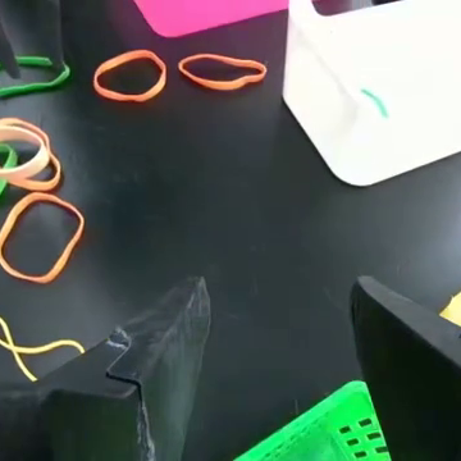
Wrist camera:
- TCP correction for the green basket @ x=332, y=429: Right: 1.4 in, then down: 5.1 in
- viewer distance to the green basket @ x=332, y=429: 9.0 in
